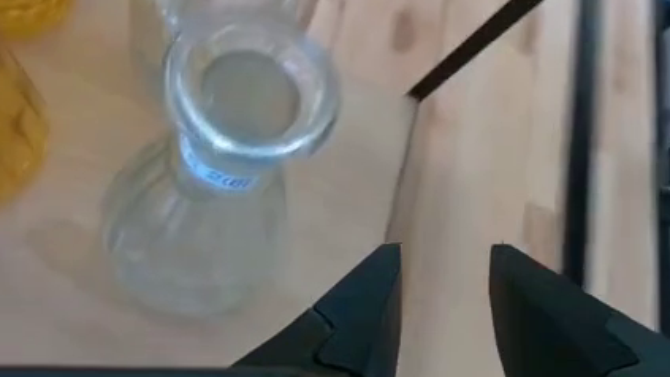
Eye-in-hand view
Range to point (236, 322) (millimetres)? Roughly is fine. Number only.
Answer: 229
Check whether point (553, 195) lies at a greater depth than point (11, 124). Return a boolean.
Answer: true
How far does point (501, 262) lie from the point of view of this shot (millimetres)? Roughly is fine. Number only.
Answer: 93
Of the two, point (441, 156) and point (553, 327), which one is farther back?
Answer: point (441, 156)
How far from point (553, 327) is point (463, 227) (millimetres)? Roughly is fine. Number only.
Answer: 271
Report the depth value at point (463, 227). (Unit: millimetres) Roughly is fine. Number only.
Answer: 334
